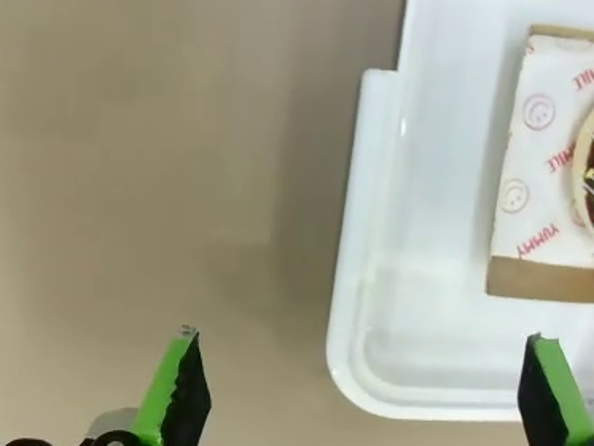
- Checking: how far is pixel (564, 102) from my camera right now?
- The photo places pixel (564, 102) at a depth of 264 mm.
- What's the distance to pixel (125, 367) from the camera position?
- Pixel (125, 367) has a depth from the camera of 337 mm.
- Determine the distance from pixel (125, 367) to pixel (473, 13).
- The distance from pixel (125, 367) to pixel (473, 13) is 280 mm.
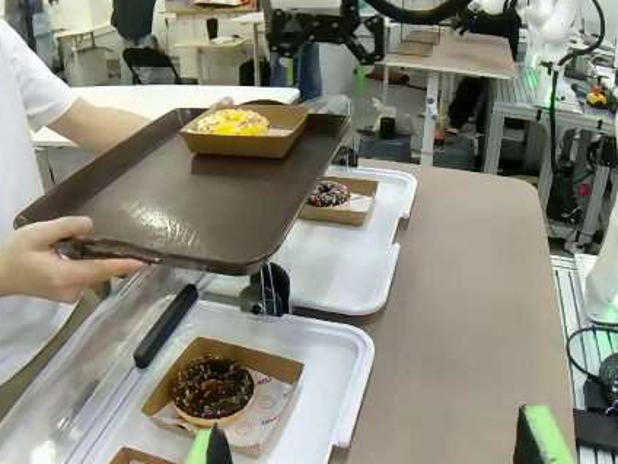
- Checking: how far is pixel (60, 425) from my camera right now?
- The photo places pixel (60, 425) at a depth of 519 mm.
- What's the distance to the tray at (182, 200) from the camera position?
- The tray at (182, 200) has a depth from the camera of 601 mm.
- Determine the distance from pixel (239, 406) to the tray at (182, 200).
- The distance from pixel (239, 406) to the tray at (182, 200) is 241 mm.
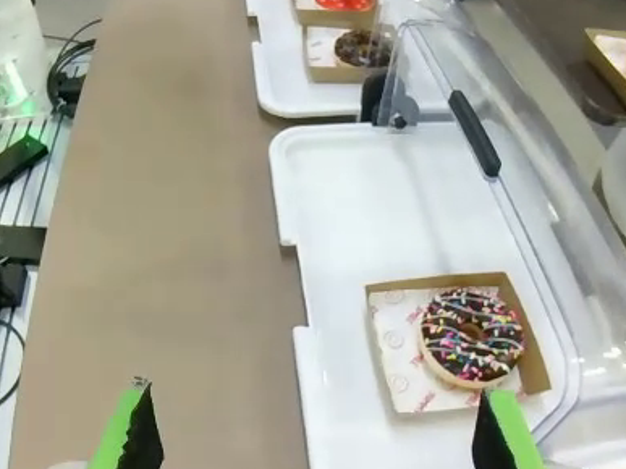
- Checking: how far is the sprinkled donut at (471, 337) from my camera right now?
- The photo places the sprinkled donut at (471, 337) at a depth of 498 mm.
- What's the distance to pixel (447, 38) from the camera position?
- Pixel (447, 38) has a depth from the camera of 550 mm.
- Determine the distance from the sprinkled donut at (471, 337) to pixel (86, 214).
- The distance from the sprinkled donut at (471, 337) to pixel (86, 214) is 428 mm.
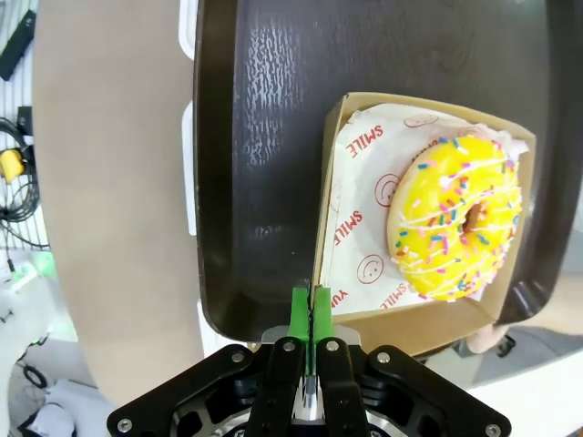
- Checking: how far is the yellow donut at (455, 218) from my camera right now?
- The photo places the yellow donut at (455, 218) at a depth of 153 mm.
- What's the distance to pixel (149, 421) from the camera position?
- Pixel (149, 421) has a depth from the camera of 72 mm.
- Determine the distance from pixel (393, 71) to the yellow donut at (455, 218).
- The distance from pixel (393, 71) to the yellow donut at (455, 218) is 121 mm.
